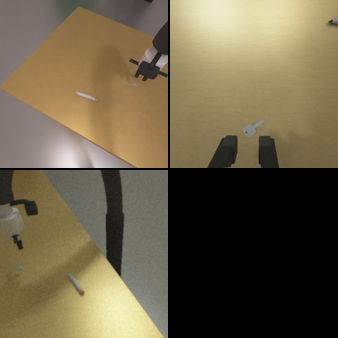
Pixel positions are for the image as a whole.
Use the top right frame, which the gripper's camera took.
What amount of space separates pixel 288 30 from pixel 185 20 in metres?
0.154

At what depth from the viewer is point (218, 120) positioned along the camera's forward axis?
24.3cm

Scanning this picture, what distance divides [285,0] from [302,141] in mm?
217

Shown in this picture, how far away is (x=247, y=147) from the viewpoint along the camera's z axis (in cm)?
24.5

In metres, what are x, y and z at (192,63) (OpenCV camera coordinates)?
(-0.095, -0.031, 0.233)

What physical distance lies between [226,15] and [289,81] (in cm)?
13.5

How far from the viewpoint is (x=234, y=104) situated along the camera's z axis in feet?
0.775

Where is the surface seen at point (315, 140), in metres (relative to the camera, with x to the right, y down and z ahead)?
(0.098, 0.090, 0.233)

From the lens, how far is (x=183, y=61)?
23.3cm

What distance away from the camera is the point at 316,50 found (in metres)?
0.213

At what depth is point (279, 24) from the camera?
0.697ft

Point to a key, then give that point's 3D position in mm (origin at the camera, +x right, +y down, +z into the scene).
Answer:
[252,128], at (-3, 71, 236)

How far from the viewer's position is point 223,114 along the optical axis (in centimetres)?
24.0

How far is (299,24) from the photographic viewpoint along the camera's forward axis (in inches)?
8.26

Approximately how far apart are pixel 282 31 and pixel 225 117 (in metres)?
0.159
